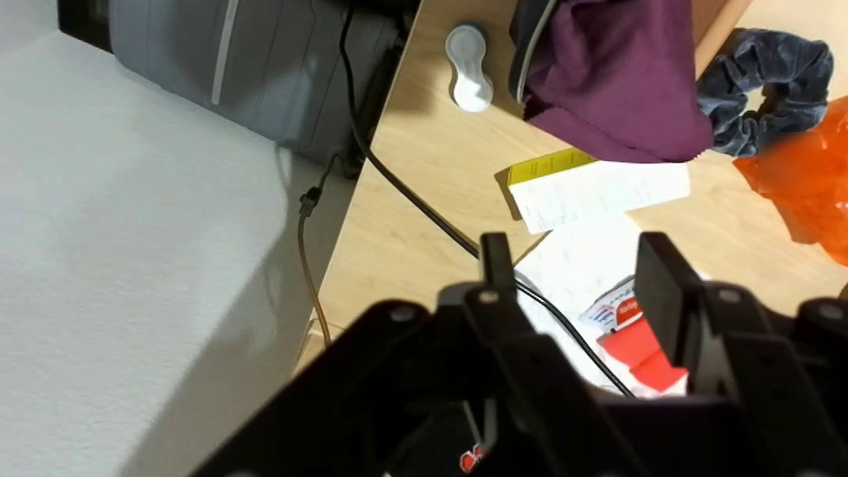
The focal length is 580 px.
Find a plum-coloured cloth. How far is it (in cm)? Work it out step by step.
Position in the image: (611, 84)
Edge pixels: (528, 74), (693, 56)
Size in the image = sqrt((693 - 528)**2 + (74 - 56)**2) = 166 px
Real size ~ 8.8 cm
Distance = focal length * real size / size in the image = 580 * 8.8 / 166 = 30.7 cm
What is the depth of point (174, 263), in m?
0.92
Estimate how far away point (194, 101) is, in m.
1.15
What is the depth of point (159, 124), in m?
1.13
